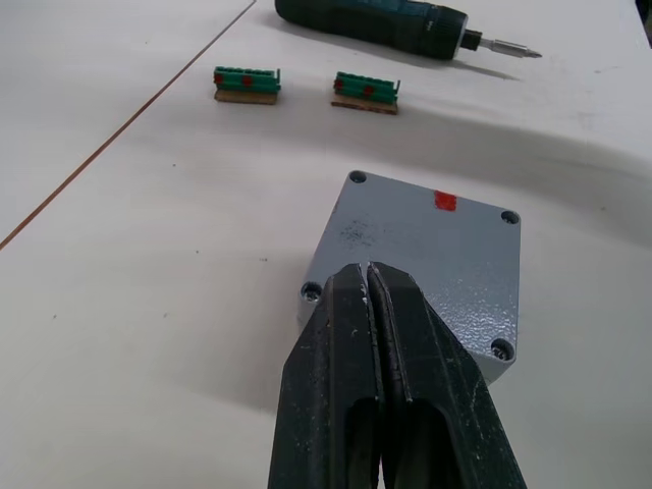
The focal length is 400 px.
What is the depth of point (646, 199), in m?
0.261
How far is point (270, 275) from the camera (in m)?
0.200
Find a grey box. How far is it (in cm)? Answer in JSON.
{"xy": [455, 243], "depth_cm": 15.2}
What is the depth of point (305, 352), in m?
0.068
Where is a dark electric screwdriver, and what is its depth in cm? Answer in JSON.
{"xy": [418, 28], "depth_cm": 32.2}
